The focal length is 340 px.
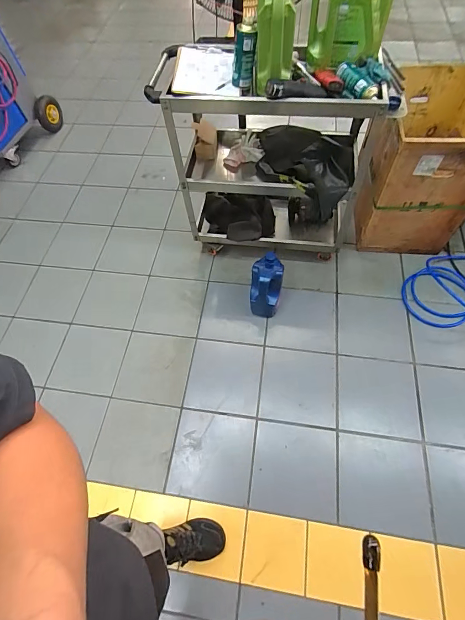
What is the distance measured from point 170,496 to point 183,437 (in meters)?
0.209

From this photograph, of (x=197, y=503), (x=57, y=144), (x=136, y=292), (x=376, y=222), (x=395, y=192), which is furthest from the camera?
(x=57, y=144)

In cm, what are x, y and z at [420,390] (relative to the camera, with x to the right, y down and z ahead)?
(78.6, 33.6, 144.5)

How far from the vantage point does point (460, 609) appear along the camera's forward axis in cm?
110.0

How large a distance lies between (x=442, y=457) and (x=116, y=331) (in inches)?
57.55

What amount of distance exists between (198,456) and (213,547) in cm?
29.5

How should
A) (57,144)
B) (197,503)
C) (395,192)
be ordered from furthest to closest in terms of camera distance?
(57,144), (395,192), (197,503)

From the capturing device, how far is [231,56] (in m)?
1.163

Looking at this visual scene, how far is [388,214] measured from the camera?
1532 millimetres

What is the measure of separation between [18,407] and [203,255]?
5.062ft

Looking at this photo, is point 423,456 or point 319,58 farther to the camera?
point 423,456

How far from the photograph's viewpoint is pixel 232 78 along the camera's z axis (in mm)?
1087

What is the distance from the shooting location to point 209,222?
1.765m

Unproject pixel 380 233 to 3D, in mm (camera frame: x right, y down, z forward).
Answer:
(712, -373, 1633)

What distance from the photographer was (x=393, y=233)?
64.15 inches

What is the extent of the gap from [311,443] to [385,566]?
419 mm

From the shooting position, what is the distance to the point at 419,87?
1.489 meters

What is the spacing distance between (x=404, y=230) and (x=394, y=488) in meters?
1.111

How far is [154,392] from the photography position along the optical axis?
1481 mm

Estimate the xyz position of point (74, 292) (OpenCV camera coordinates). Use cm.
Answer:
(-85.0, -9.7, 181.3)

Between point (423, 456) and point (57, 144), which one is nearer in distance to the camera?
point (423, 456)

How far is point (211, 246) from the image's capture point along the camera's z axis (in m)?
1.730
